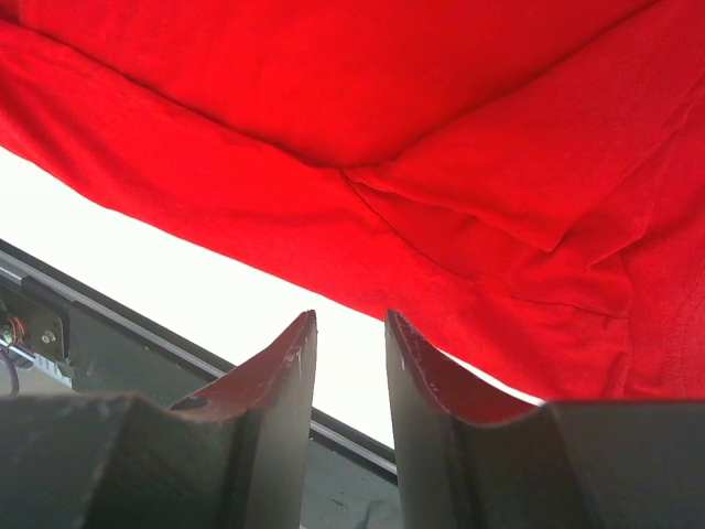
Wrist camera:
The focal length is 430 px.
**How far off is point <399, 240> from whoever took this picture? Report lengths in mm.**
around 282 mm

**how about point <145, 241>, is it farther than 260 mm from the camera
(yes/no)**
yes

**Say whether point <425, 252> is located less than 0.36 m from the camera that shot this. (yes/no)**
yes

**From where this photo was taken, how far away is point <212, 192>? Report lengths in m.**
around 0.322 m

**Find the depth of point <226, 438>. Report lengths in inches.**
around 1.8 in

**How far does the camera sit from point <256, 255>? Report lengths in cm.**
around 33.1 cm

